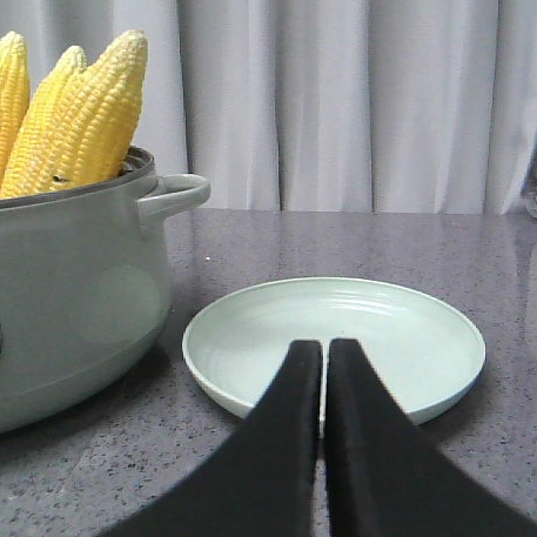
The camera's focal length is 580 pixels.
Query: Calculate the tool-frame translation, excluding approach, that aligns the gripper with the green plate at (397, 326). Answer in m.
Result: Shift 0.055m to the right and 0.146m down.
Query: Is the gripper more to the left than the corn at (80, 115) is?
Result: no
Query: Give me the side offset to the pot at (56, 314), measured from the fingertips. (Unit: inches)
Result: It comes to 5.3in to the left.
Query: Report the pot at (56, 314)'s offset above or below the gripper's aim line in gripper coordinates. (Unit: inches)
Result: Move 2.9in down.
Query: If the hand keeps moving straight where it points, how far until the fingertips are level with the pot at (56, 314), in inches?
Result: Roughly 6.5in ahead of the tips.
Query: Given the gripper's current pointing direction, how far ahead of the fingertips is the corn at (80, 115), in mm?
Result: Approx. 222mm.
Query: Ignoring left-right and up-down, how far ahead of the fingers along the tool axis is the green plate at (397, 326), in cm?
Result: About 27.8cm.
